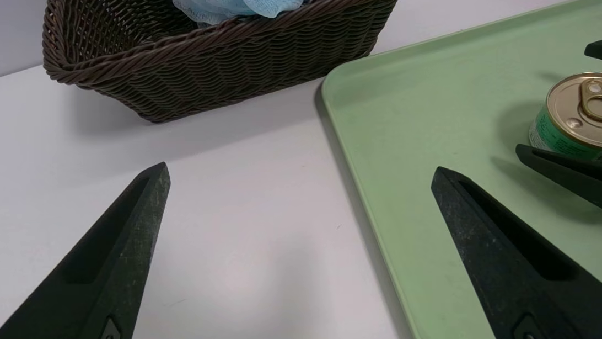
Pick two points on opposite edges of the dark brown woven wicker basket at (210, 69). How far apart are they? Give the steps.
True size ≈ 27.1 cm
Opposite edges: (43, 53), (368, 53)
Apparent size = 368 − 43 = 325 px
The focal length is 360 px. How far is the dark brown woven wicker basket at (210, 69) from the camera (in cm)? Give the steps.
Depth = focal length × true size ÷ apparent size = 360 × 27.1 ÷ 325 = 30.0 cm
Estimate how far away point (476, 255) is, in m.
0.096
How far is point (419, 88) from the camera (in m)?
0.313
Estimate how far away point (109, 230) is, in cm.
8.7
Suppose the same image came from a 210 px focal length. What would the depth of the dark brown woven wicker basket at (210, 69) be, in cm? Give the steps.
Depth = focal length × true size ÷ apparent size = 210 × 27.1 ÷ 325 = 17.5 cm
